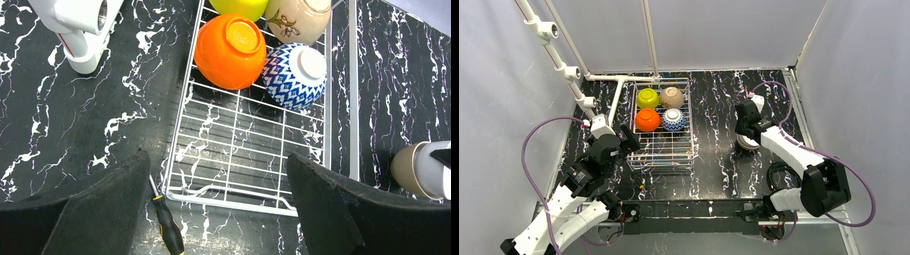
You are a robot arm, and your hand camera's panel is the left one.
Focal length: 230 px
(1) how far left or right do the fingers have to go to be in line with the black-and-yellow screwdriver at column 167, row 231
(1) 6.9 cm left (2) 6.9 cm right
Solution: (1) 6.9 cm left
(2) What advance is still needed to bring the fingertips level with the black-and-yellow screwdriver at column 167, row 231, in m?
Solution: 0.009 m
